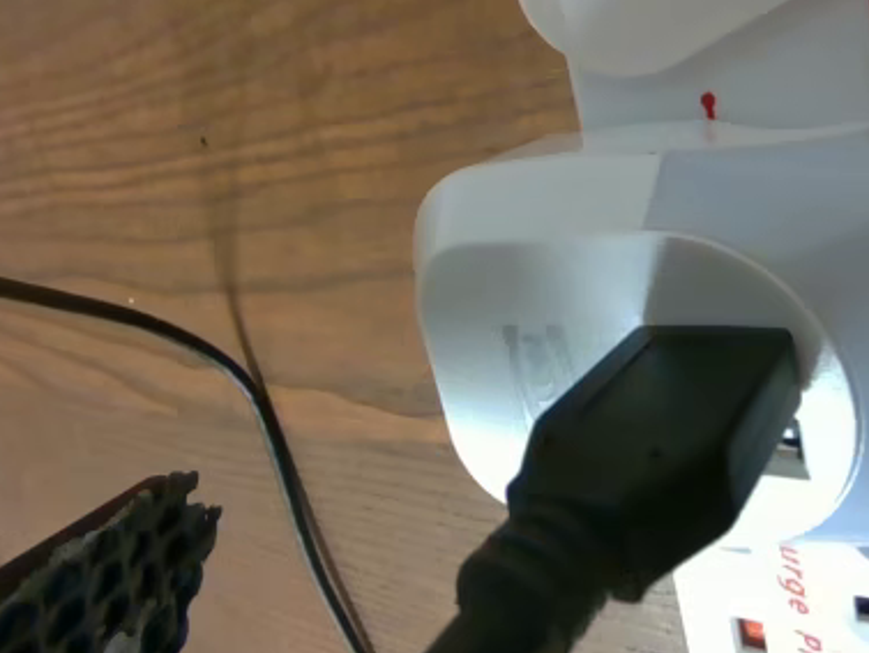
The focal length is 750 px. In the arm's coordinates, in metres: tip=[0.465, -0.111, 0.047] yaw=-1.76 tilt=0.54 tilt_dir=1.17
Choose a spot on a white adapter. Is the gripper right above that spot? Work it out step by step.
White adapter: at (681, 222)
Where the gripper would land: (697, 341)
Offset right in the picture ≈ 0.016 m, after correcting for the viewing angle (in raw pixels, the point is left of the landing spot)
Offset up in the picture ≈ 0.042 m
Picture right, in the arm's axes = (cos(yaw), sin(yaw)) = (cos(-1.76), sin(-1.76)) = (-0.188, -0.982)
Picture up, in the arm's axes = (-sin(yaw), cos(yaw)) = (0.982, -0.188)
Move = offset right × picture right + offset up × picture up = 0.016 × (-0.188, -0.982) + 0.042 × (0.982, -0.188) = (0.038, -0.024) m
Target = tip + move = (0.465, -0.111) + (0.038, -0.024) = (0.503, -0.135) m
Distance to move = √(0.038² + (-0.024)²) = 0.045 m
Lined up (within 0.02 m)? 0.045 ≥ 0.02, so no
